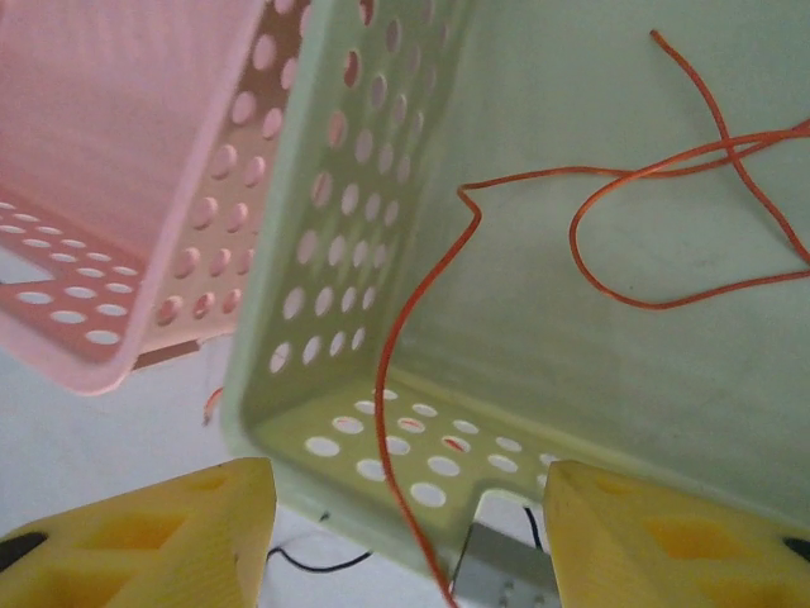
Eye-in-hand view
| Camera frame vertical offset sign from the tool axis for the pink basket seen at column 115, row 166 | up |
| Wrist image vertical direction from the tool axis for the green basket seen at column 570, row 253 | up |
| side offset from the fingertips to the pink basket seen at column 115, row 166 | left by 133 millimeters |
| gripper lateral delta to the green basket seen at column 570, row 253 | right by 55 millimeters |
